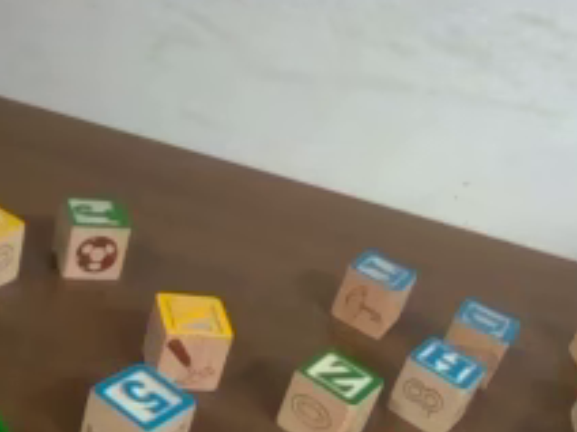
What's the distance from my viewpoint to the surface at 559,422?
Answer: around 449 mm
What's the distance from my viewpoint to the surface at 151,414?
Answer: around 312 mm
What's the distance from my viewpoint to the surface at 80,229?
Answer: around 423 mm
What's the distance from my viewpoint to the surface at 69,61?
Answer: around 593 mm
